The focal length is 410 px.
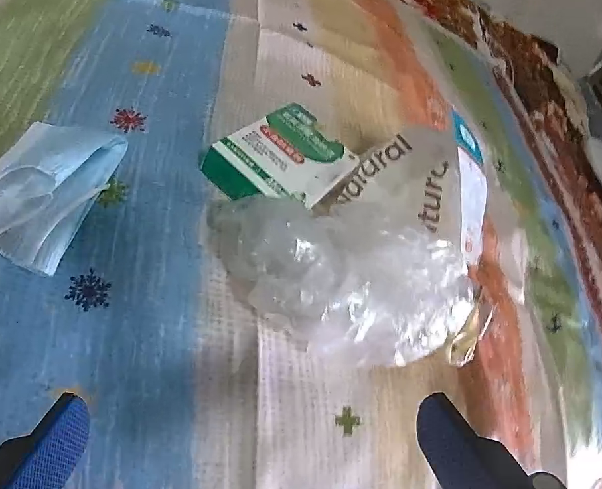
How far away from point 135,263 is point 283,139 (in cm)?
13.2

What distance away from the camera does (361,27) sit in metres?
0.512

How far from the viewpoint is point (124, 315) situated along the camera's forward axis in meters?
0.184

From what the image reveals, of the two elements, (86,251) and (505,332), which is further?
(505,332)

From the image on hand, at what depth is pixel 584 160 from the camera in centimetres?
92.7

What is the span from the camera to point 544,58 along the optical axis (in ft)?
3.321

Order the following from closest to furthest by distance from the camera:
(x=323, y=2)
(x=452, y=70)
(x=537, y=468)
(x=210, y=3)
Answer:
1. (x=537, y=468)
2. (x=210, y=3)
3. (x=323, y=2)
4. (x=452, y=70)

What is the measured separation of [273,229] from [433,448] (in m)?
0.122

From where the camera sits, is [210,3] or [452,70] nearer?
[210,3]

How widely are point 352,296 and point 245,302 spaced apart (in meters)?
0.063

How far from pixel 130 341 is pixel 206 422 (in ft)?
0.177

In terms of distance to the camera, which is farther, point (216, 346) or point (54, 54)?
point (54, 54)

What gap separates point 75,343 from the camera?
0.538 ft

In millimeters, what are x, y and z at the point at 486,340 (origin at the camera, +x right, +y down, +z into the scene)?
(166, 80, 327)

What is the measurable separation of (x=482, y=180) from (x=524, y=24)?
1.147 m

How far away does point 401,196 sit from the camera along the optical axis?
28.8cm

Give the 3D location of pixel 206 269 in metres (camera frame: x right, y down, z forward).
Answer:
(-0.052, 0.013, 0.218)

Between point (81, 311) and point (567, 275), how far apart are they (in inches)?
23.73

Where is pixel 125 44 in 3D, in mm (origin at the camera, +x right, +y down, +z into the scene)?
(-134, -164, 276)

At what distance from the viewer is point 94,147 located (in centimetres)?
17.8

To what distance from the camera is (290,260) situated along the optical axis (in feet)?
0.610

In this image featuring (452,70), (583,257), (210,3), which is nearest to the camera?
(210,3)

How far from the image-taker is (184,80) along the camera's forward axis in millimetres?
285
